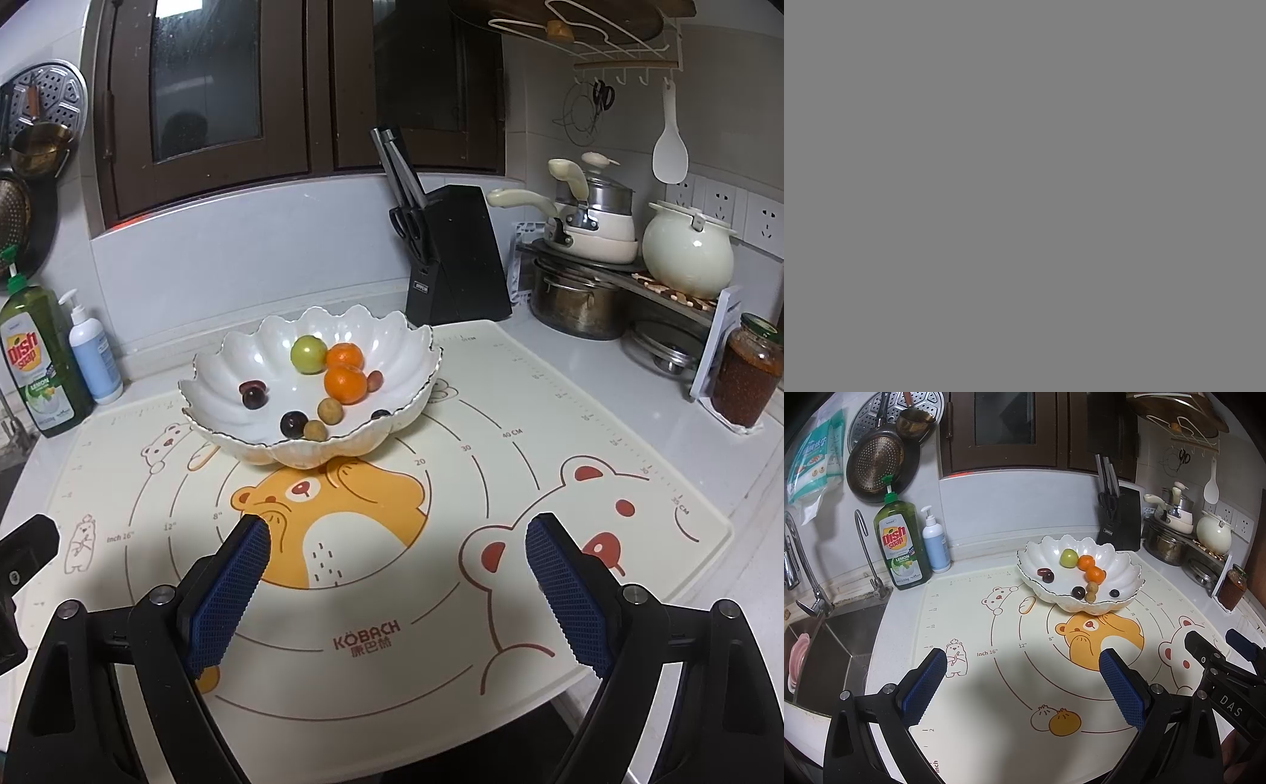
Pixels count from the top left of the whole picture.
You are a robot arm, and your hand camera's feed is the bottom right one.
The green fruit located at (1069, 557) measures 1.8 inches across.
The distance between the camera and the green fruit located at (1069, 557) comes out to 17.7 inches.
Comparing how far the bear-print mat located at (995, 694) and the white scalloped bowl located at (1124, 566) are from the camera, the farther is the white scalloped bowl.
